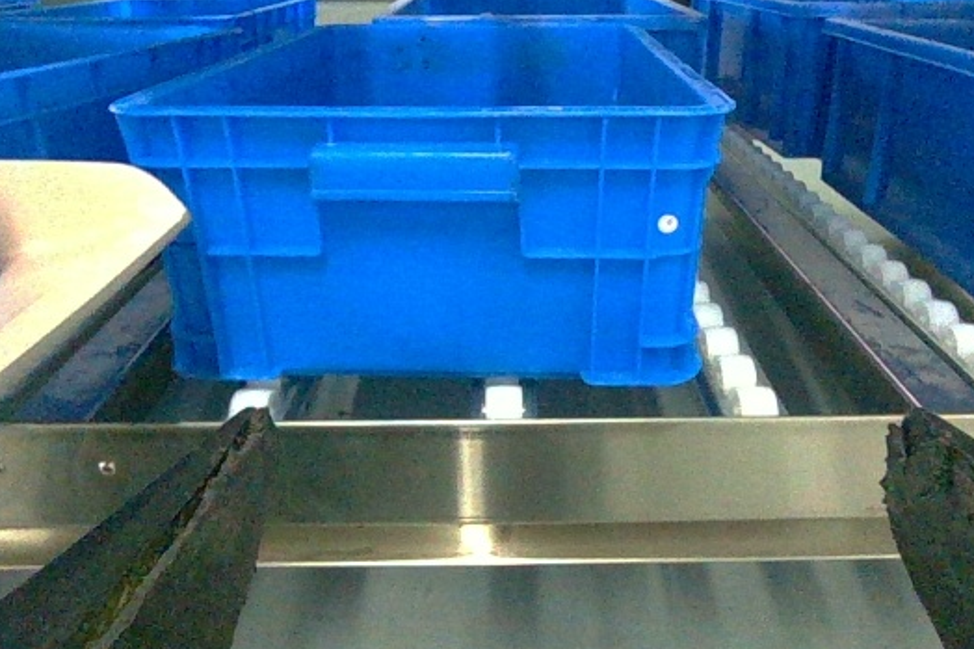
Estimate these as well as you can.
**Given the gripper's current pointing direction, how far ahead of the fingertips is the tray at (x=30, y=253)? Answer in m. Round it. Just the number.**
0.23

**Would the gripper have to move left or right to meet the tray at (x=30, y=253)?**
left

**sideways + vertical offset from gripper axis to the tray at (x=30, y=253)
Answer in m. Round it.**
left: 0.24 / down: 0.10

